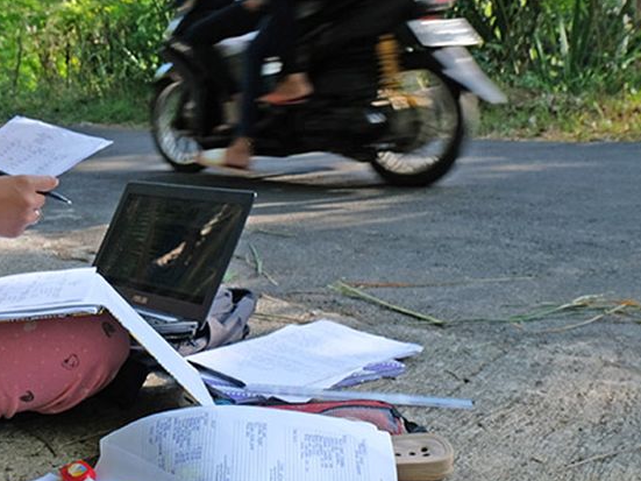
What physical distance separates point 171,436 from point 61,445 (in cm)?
31

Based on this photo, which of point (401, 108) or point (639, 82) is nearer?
point (401, 108)

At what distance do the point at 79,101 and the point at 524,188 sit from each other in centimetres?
514

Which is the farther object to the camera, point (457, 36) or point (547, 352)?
point (457, 36)

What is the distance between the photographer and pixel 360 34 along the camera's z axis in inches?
156

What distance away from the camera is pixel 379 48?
404 centimetres

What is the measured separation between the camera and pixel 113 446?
1.47 meters

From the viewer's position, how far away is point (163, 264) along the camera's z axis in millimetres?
1986

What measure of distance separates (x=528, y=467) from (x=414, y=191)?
268 centimetres

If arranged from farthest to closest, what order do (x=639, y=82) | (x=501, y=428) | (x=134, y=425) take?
(x=639, y=82)
(x=501, y=428)
(x=134, y=425)

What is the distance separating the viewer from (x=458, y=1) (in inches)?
298

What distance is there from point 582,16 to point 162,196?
6.12m

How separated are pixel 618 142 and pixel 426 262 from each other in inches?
124

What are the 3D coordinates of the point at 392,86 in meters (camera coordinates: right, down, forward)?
(0.30, -0.66, 4.11)

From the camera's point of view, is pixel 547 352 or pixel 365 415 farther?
pixel 547 352

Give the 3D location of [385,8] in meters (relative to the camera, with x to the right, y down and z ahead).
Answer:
(0.26, -0.95, 3.88)

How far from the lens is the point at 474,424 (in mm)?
1777

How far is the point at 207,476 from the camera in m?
1.37

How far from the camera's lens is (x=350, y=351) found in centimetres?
206

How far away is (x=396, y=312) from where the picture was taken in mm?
2495

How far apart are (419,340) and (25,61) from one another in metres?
8.12

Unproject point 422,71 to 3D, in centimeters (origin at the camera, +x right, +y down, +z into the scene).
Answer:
(43, -73, 411)

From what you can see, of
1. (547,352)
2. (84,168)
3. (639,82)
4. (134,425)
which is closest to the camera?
(134,425)
